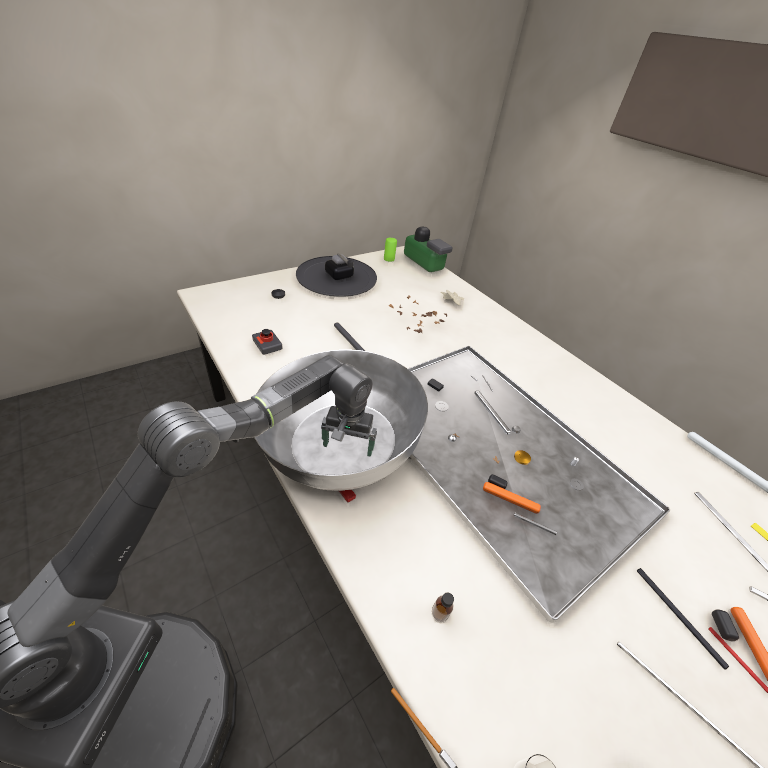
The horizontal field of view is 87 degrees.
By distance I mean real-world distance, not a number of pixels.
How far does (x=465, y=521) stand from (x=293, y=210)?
2202 millimetres

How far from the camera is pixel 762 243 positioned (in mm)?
2036

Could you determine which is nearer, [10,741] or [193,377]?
[10,741]

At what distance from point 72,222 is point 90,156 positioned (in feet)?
1.083

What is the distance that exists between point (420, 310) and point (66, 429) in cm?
200.9

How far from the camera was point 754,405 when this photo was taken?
2.280 meters

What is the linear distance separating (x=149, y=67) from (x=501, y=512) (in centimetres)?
235.0

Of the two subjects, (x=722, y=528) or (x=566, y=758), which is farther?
(x=722, y=528)

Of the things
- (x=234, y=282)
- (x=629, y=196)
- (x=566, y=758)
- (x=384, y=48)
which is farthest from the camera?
(x=629, y=196)

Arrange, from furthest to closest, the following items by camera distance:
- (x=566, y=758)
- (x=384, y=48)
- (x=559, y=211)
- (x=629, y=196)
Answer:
1. (x=559, y=211)
2. (x=629, y=196)
3. (x=384, y=48)
4. (x=566, y=758)

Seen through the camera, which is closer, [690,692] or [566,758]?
[566,758]

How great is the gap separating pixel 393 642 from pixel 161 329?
2.354m

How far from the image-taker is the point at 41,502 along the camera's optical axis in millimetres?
1855

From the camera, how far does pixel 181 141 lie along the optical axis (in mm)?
2005

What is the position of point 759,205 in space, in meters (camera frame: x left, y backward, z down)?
(-1.882, -2.001, -0.895)

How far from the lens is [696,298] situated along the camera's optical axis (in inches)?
92.37

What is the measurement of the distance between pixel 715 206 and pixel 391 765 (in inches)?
115.98

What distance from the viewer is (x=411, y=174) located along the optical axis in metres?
2.886

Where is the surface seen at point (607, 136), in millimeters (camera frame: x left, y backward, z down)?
(-1377, -2459, -1524)

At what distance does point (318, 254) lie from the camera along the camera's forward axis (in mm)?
2856

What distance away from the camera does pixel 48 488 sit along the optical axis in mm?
1908

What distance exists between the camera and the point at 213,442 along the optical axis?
0.692m

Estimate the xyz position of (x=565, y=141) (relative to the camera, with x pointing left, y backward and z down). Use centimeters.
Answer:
(-121.5, -267.3, -162.4)
